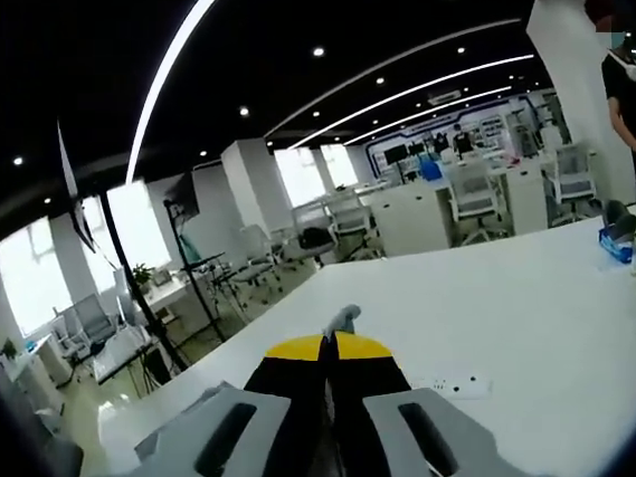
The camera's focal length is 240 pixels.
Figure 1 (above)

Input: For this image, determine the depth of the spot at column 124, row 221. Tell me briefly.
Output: It's 346 cm away.
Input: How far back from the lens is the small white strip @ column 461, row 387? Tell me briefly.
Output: 28 cm.
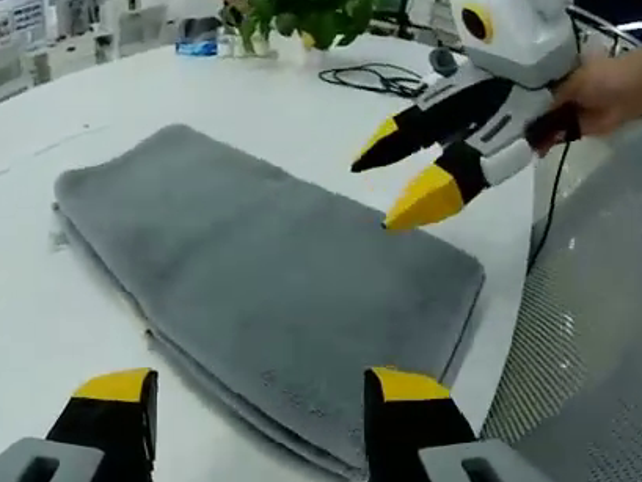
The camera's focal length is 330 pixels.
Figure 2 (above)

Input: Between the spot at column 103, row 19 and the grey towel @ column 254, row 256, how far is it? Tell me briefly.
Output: They're about 353 cm apart.
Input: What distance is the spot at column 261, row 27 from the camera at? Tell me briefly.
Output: Roughly 66 cm from the viewpoint.
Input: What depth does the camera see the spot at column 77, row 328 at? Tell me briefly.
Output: I'd estimate 17 cm.
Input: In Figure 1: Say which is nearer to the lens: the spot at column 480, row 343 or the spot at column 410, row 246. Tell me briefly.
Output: I'd say the spot at column 480, row 343.
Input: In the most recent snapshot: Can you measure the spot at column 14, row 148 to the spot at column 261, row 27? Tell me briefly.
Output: They're about 59 cm apart.
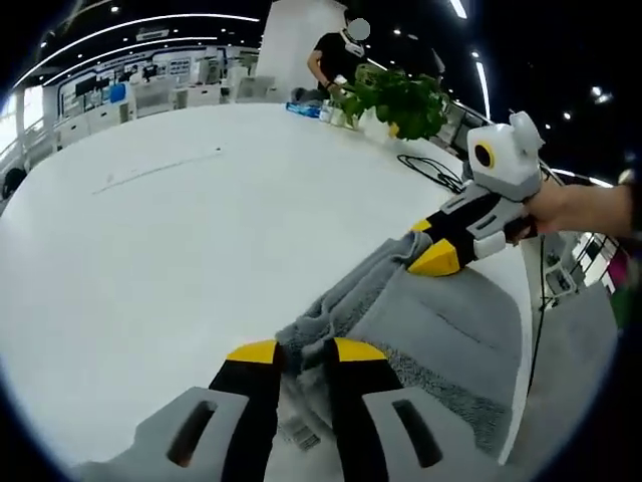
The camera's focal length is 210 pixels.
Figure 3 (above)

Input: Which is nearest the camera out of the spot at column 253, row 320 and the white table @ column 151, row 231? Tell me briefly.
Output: The spot at column 253, row 320 sits closer.
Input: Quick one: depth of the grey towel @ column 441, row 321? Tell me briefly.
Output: Depth: 13 cm.
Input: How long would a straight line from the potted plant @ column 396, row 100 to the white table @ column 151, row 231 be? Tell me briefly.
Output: 65 cm or so.
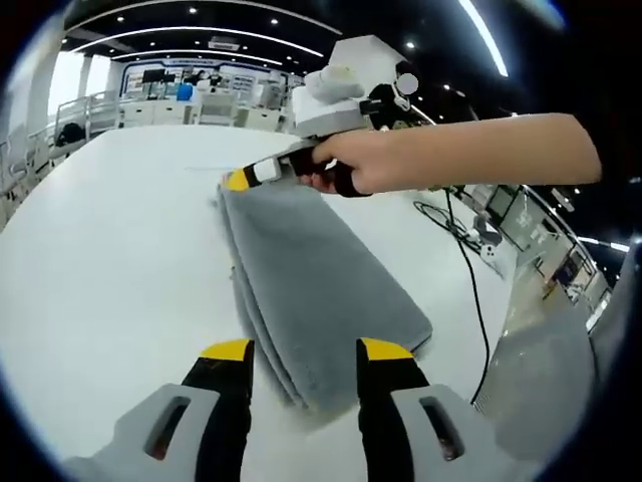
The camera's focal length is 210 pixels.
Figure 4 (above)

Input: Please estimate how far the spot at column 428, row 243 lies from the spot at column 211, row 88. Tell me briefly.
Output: Best guess: 340 cm.
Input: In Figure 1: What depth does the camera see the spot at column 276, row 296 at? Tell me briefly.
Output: Looks like 312 cm.
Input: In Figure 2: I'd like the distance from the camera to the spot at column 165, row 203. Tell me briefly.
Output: Close to 26 cm.
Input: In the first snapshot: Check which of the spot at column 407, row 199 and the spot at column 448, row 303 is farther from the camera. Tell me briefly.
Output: That would be the spot at column 407, row 199.
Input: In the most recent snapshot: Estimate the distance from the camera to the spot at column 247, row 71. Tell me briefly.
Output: It's about 459 cm away.
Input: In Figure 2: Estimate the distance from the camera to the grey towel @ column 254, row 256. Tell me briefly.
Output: About 23 cm from the camera.
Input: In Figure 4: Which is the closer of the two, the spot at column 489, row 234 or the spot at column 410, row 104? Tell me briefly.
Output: The spot at column 489, row 234 is nearer the lens.
